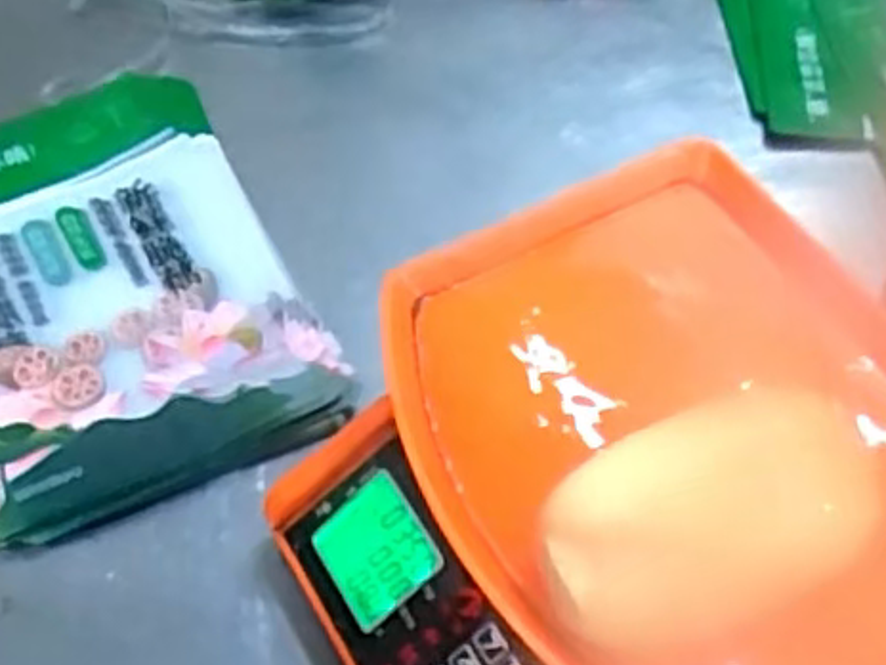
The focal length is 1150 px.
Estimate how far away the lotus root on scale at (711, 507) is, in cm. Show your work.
Opposite edges: (548, 589), (876, 453)
True size ~ 13.3 cm
Size in pixels = sqrt((876 - 548)**2 + (589 - 453)**2) = 355 px
Depth = focal length * true size / size in pixels = 1150 * 13.3 / 355 = 43.1 cm
